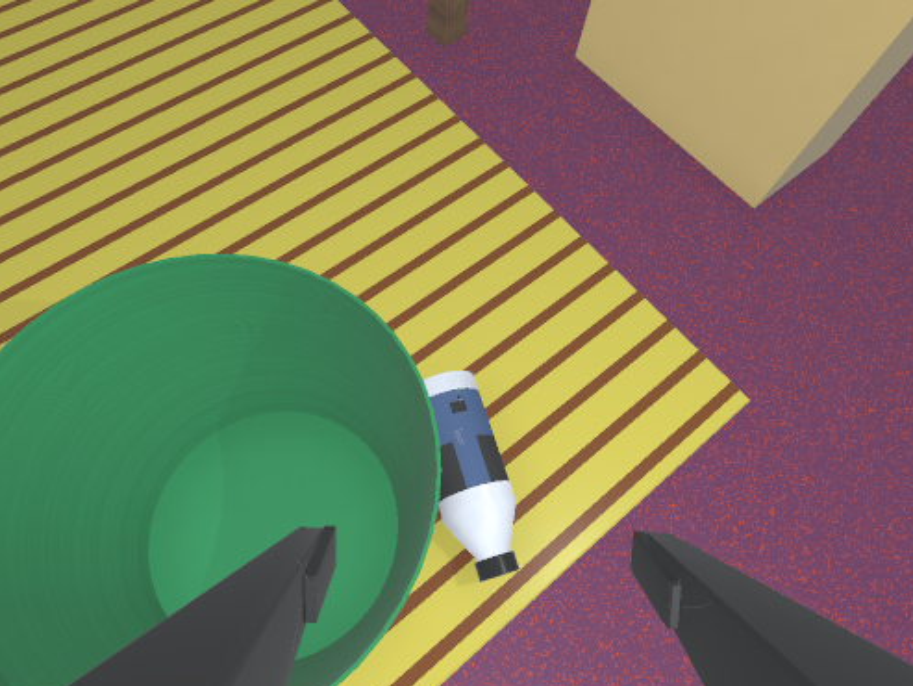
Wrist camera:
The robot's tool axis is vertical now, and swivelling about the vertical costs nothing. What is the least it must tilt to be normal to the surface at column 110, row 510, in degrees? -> 81°
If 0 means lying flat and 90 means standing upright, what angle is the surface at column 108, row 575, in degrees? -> 81°
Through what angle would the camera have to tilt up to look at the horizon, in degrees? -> 65°
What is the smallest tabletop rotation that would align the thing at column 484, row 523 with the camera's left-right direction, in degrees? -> 73°
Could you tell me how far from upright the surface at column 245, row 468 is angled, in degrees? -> 90°
